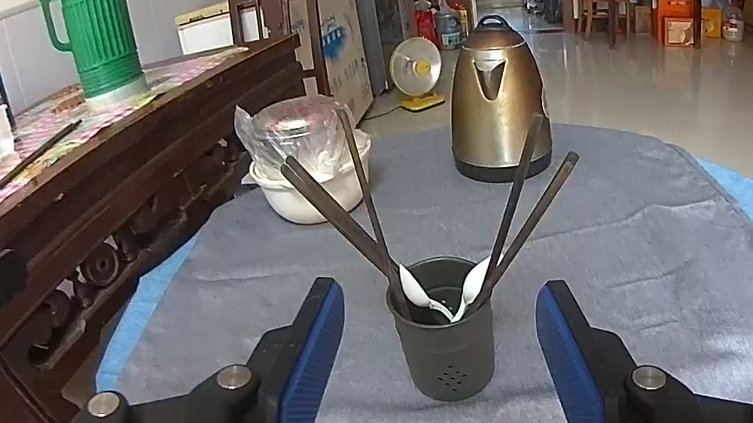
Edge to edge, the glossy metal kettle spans 5.4 inches.
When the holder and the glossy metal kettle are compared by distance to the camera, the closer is the holder.
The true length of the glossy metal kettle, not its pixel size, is 9.8 inches.
